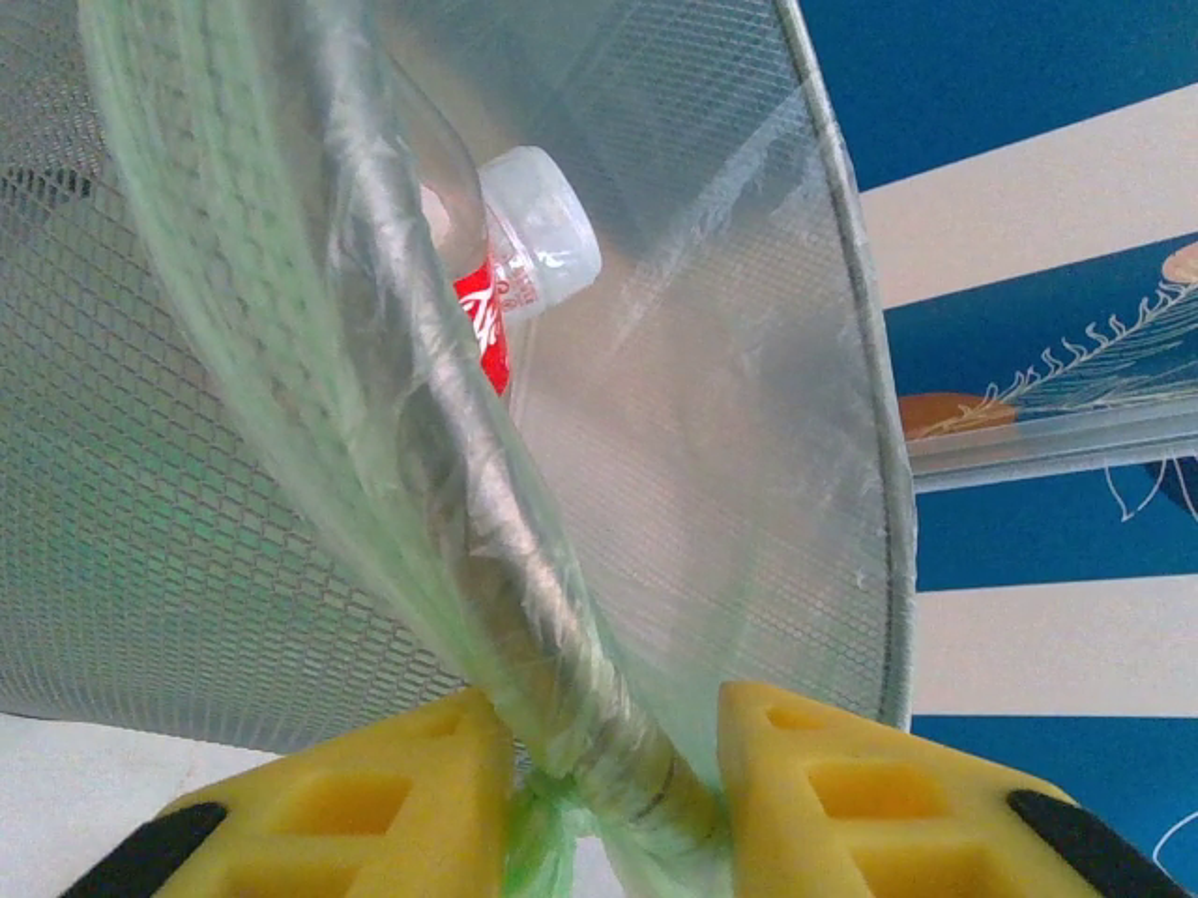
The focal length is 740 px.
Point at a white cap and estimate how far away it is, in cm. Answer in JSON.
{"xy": [538, 210], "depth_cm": 23.7}
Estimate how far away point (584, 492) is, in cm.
27.2
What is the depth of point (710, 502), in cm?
26.5
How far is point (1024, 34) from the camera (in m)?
0.30
